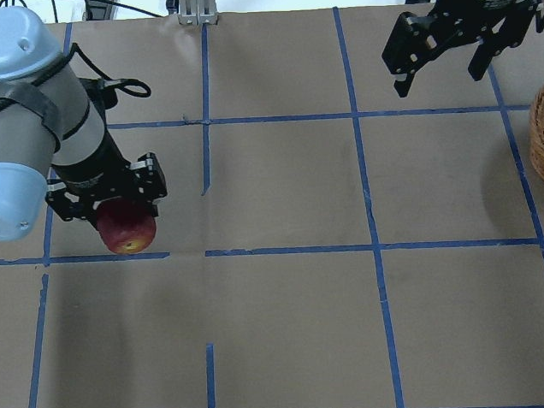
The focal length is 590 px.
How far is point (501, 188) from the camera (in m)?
0.903
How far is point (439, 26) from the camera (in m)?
0.597
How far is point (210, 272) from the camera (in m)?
0.871
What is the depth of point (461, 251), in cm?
86.3
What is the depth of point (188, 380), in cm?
80.6
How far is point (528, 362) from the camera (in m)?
0.796
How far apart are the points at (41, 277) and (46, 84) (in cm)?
41.6
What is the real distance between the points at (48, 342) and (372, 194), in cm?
53.0
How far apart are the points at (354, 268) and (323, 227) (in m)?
0.077
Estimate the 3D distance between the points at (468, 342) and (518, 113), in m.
0.401
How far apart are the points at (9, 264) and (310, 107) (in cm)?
54.6
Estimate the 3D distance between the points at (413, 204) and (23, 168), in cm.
62.8
